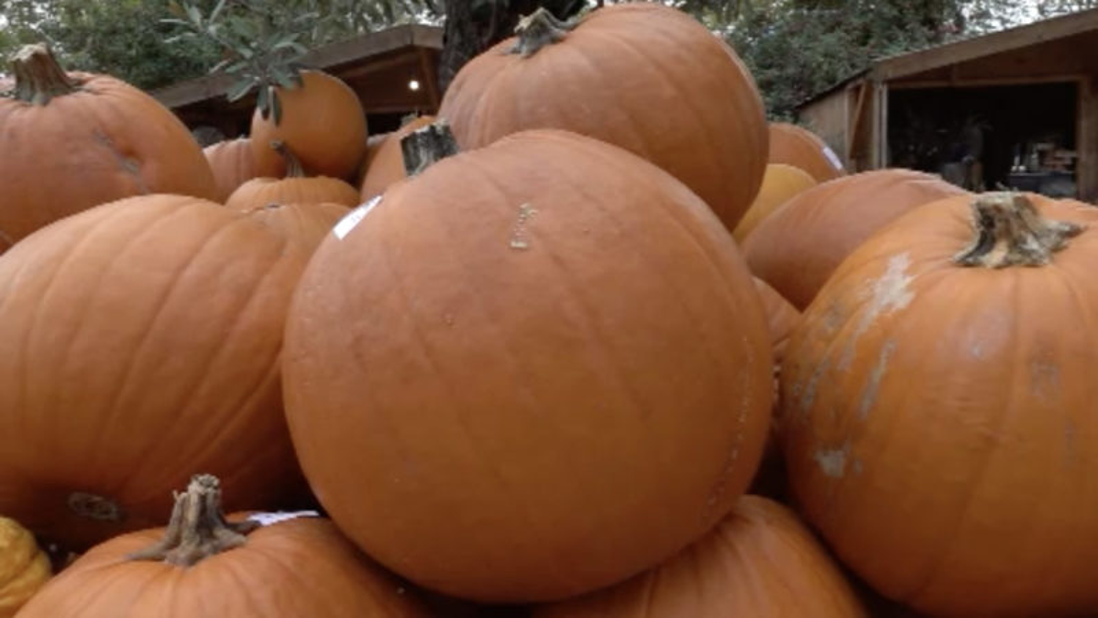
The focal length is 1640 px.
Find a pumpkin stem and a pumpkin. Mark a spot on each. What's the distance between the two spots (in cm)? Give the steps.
Pumpkin stem: at (1013, 234), depth ≈ 127.7 cm
Pumpkin: at (530, 372), depth ≈ 120.2 cm
Difference in the image plane ≈ 39.0 cm
Depth difference = 127.7 − 120.2 = 7.5 cm
Total distance = √(difference in the image plane² + depth difference²) = √(39.0² + 7.5²) = 39.7 cm
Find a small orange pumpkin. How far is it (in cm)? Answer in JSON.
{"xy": [291, 187], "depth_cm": 244.4}
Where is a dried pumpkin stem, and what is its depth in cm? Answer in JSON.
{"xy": [196, 526], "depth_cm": 126.7}
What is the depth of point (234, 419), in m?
1.35
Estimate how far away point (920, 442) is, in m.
1.25
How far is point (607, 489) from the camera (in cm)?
120.4
